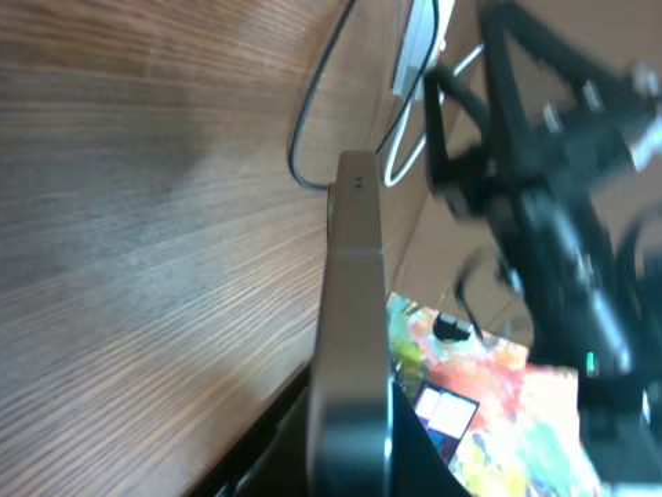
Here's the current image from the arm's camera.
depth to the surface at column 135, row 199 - 19.0 centimetres
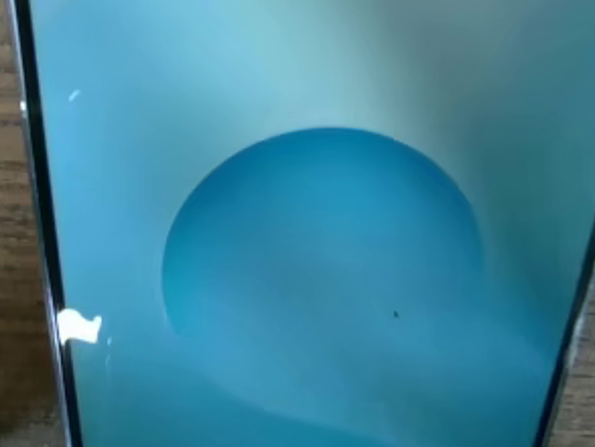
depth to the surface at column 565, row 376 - 10.4 centimetres
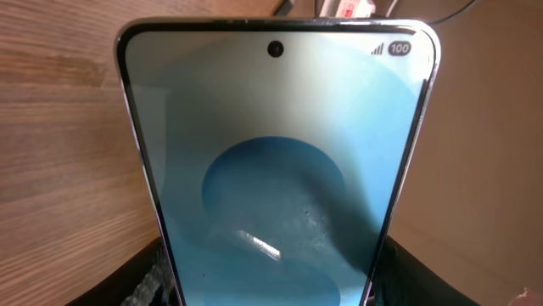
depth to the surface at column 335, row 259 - 9.5 centimetres
